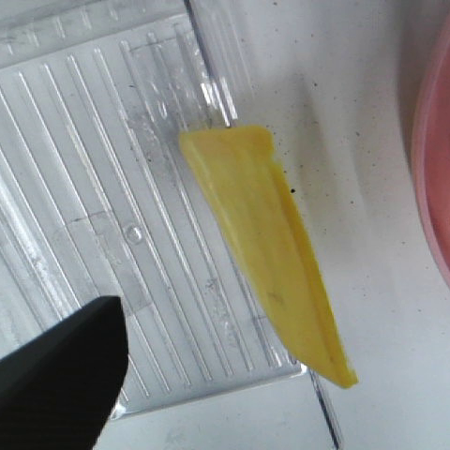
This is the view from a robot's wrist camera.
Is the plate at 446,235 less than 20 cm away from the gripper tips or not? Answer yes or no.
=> yes
